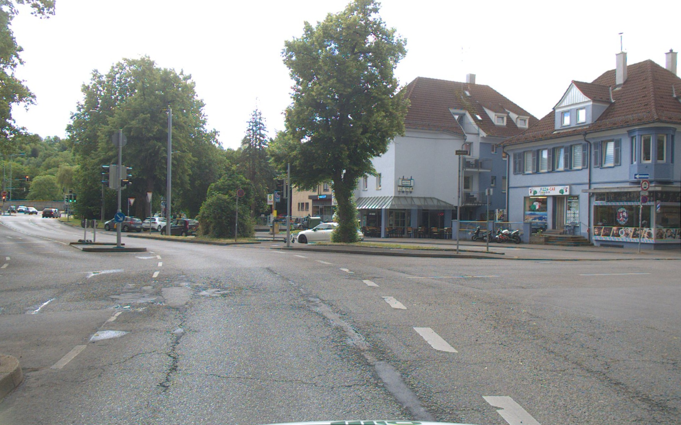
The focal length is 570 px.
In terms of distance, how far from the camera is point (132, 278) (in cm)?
1410

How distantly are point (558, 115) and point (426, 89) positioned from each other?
15.5 m

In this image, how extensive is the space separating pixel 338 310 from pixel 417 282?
4.74 meters

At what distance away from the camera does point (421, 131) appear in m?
48.5

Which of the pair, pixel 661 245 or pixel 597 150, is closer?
pixel 661 245

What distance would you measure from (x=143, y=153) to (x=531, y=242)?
4177 cm

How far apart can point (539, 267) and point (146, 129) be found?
51235mm

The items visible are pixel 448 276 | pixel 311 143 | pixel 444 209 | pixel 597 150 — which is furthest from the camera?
pixel 444 209

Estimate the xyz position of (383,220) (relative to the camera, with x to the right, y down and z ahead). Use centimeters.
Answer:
(321, 97, 4969)

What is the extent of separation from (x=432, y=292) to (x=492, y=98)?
48222mm

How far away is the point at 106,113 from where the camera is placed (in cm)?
7440

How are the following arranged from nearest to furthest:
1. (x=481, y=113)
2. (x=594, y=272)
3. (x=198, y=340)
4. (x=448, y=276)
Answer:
(x=198, y=340) < (x=448, y=276) < (x=594, y=272) < (x=481, y=113)

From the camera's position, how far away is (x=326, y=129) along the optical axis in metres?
29.6

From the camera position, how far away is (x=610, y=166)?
36709 millimetres

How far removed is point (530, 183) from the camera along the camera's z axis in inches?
1713

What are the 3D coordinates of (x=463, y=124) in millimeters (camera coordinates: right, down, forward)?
(10981, -7601, 53724)

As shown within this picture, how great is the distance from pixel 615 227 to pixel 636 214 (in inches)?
128

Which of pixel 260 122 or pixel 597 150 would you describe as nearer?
pixel 597 150

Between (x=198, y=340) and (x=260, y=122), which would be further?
(x=260, y=122)

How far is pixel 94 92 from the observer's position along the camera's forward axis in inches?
2963

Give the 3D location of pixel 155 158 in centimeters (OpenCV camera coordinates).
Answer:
(-2063, -525, 6215)

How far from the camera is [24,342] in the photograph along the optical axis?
6.95m

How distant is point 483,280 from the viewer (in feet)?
48.4
